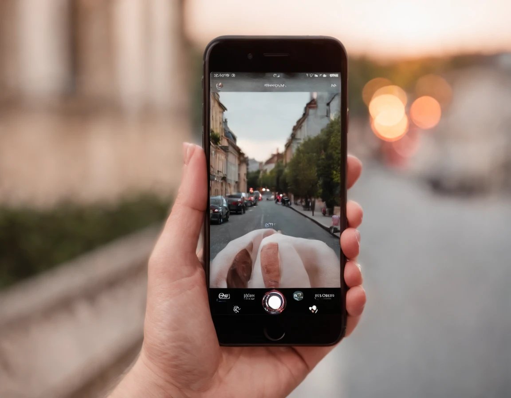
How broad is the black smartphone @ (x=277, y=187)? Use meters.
0.061 meters or so.

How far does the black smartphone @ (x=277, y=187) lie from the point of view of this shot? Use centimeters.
About 23.7 centimeters from the camera.

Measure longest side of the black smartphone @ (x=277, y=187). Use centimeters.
I'd put the black smartphone @ (x=277, y=187) at 13.9 centimeters.

